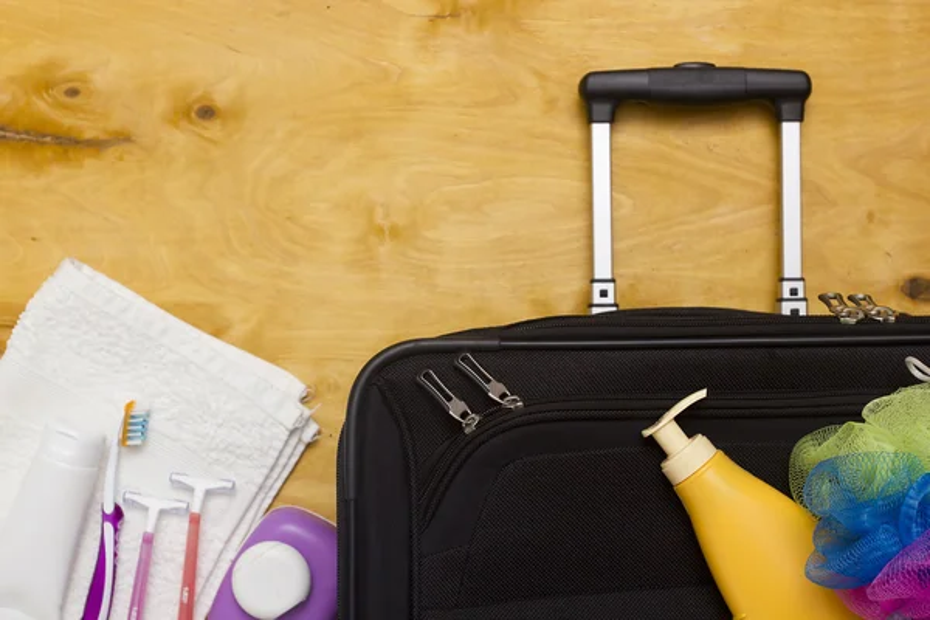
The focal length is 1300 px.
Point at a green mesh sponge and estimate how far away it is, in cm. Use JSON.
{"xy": [834, 448], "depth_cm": 70.5}
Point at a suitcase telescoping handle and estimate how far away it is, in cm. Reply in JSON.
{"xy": [696, 93], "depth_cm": 82.8}
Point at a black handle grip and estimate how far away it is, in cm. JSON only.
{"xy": [696, 87], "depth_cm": 82.8}
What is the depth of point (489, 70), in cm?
87.0
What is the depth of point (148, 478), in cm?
85.8
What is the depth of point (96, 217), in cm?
86.4
